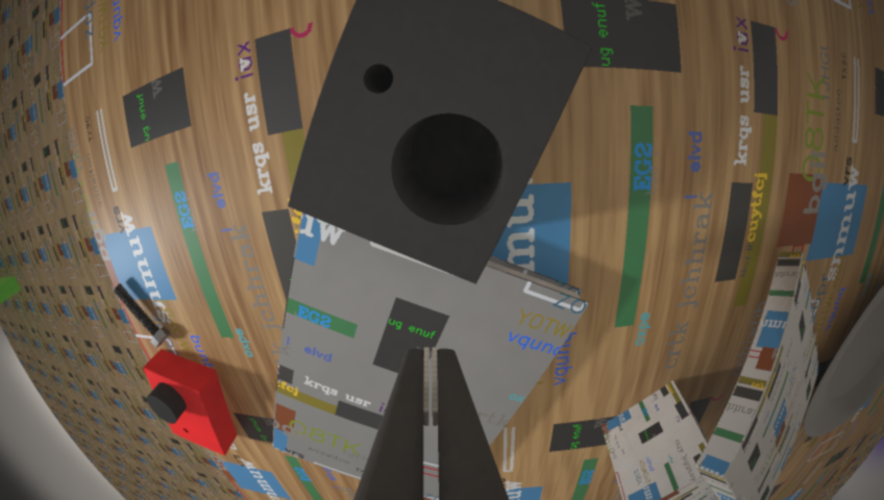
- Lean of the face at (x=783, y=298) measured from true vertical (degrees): 0 degrees
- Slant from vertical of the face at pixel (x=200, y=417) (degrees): 90 degrees
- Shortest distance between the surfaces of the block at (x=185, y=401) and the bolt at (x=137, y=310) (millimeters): 12 mm
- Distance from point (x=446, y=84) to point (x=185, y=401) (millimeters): 234 mm
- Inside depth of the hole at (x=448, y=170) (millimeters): 36 mm
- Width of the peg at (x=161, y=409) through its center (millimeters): 25 mm
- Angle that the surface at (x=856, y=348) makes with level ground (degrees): 1 degree
